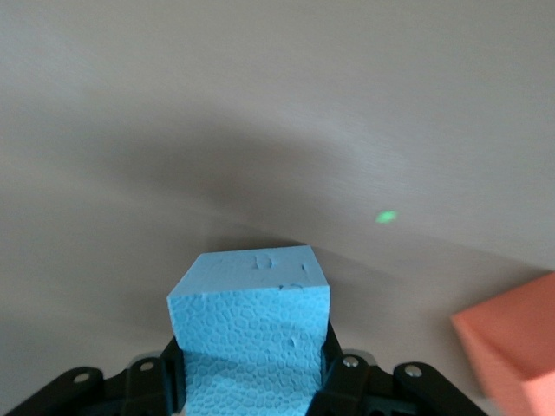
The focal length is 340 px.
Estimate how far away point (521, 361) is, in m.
0.14
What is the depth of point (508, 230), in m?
0.18
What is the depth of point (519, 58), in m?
0.17
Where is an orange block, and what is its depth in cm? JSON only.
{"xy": [507, 331], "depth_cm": 15.6}
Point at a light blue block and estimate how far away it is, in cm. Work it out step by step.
Pixel: (249, 309)
Edges: (174, 331), (326, 331)
Apparent span = 326 - 174 = 152 px
Real span ≈ 5.6 cm
Depth = focal length × real span / apparent span = 340 × 5.6 / 152 = 12.5 cm
